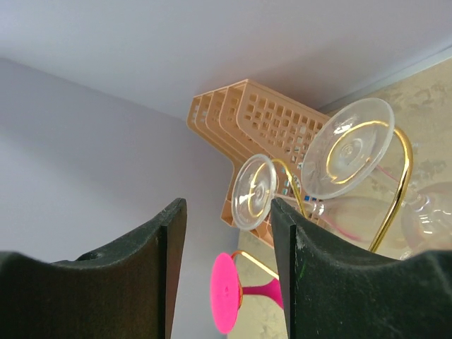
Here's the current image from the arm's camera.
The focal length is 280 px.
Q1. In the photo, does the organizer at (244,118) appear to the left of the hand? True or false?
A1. false

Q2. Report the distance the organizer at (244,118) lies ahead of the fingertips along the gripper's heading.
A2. 302 millimetres

